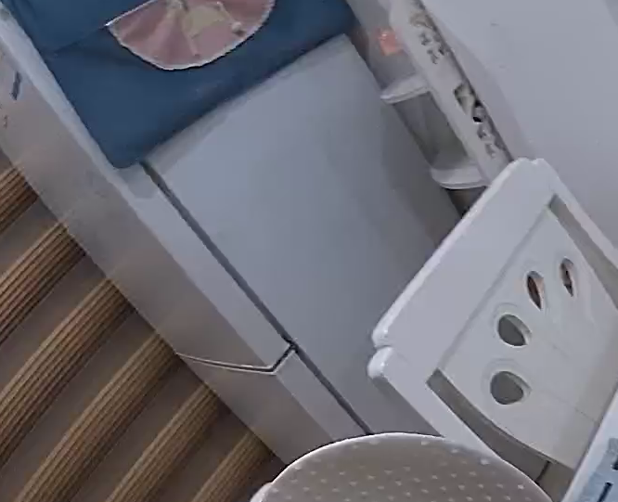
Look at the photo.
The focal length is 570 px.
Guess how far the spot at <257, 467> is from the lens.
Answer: The spot at <257, 467> sits about 60.3 in away.
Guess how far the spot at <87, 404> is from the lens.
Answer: The spot at <87, 404> sits about 52.8 in away.
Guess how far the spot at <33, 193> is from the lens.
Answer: The spot at <33, 193> sits about 52.4 in away.
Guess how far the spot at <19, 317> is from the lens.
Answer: The spot at <19, 317> sits about 50.5 in away.
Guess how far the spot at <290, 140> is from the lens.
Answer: The spot at <290, 140> sits about 38.1 in away.
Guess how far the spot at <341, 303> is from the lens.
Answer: The spot at <341, 303> sits about 39.0 in away.
